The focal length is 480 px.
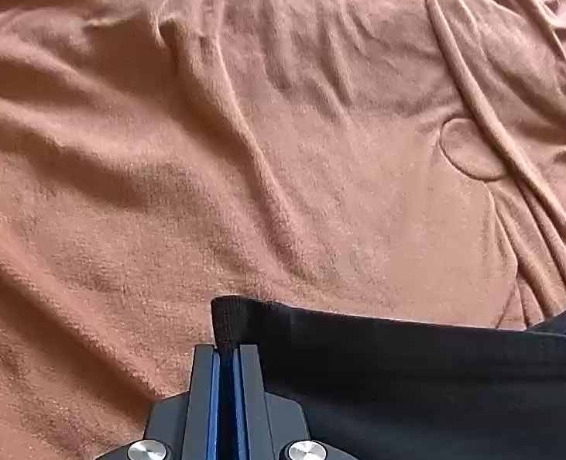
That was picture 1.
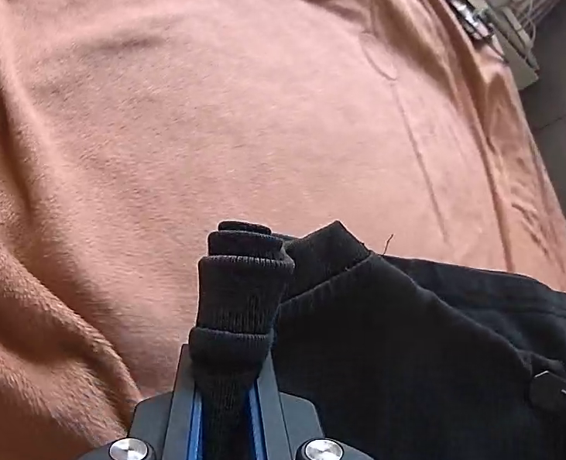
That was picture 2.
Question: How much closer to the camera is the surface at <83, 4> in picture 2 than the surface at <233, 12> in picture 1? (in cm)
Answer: 8.4

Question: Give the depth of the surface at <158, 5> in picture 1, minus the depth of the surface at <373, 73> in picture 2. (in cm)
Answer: -11.9

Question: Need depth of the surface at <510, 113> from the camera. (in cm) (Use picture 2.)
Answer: 57.8

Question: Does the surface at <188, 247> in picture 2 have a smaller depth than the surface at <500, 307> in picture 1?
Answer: Yep

